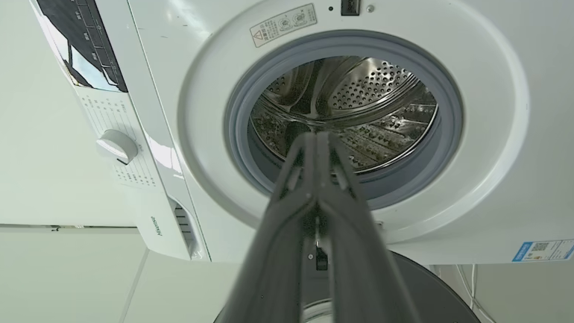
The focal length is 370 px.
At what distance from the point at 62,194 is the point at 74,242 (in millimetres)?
205

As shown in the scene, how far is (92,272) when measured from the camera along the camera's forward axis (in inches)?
57.66

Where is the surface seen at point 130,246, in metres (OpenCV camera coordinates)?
(-0.626, 0.335, 1.550)

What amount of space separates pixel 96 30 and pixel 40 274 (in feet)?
4.564

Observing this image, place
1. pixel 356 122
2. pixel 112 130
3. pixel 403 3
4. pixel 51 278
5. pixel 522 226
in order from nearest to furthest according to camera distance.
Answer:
pixel 403 3 → pixel 112 130 → pixel 522 226 → pixel 356 122 → pixel 51 278

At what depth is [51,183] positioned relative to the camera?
1520 mm

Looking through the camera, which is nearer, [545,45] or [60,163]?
[545,45]

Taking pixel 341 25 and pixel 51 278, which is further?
pixel 51 278

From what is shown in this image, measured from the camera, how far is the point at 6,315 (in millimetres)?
1341

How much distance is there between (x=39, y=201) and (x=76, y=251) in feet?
0.901

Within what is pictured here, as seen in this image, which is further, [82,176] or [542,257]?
[82,176]

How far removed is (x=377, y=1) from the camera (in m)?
0.392

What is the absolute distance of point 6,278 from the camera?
1469mm

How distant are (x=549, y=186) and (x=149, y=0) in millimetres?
629

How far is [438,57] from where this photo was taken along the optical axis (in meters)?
0.436

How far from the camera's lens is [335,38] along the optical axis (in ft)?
1.404

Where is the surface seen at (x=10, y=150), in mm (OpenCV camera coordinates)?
(-1029, -45, 1415)

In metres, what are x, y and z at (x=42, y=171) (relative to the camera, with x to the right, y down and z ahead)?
(-0.949, 0.036, 1.481)

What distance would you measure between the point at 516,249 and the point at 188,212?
1.994ft

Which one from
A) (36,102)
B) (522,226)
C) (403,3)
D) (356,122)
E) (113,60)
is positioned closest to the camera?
(403,3)

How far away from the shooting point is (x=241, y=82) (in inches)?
18.88

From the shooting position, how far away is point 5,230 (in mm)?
1691

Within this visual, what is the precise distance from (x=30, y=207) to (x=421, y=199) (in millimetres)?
1673
